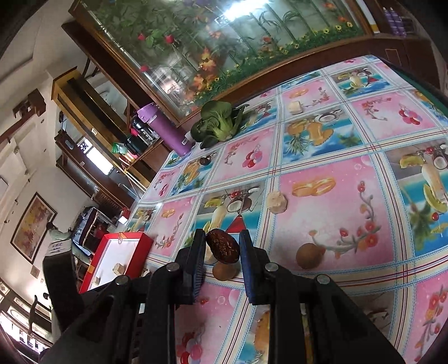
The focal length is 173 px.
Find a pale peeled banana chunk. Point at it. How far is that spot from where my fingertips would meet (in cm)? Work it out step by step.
Where the fingertips would meet: at (223, 237), depth ≈ 12.9 cm
Pale peeled banana chunk: at (276, 202), depth ≈ 18.3 cm
Ahead = object depth - fingertip depth = 18.3 - 12.9 = 5.4 cm
Right of the fingertips ≈ 5.9 cm
Down from the fingertips ≈ -2.2 cm
Total distance = √(ahead² + right² + down²) = √(5.4² + 5.9² + (-2.2)²) = 8.3 cm
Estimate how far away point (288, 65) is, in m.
0.85
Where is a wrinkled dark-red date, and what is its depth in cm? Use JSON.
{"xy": [222, 245], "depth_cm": 11.0}
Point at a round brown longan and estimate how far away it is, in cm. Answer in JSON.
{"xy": [224, 270], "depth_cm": 15.9}
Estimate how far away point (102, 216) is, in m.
3.19
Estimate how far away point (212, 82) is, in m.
1.16
